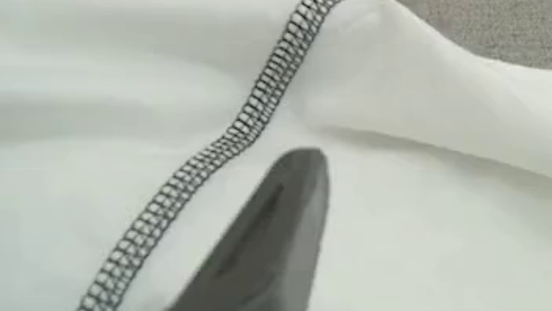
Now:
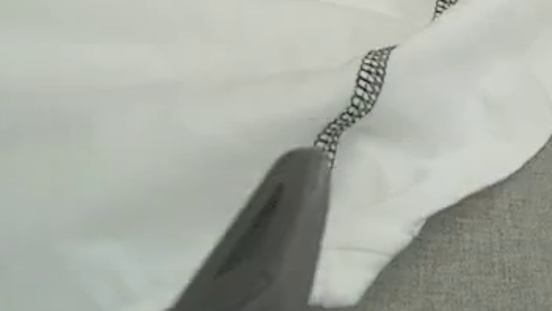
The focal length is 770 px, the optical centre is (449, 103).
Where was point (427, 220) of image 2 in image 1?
moved
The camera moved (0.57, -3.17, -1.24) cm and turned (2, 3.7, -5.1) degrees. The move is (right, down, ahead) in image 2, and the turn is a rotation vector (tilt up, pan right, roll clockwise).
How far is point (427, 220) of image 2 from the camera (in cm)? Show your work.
In image 1: it moved, so can't triangulate
Estimated depth ≈ 22.4 cm
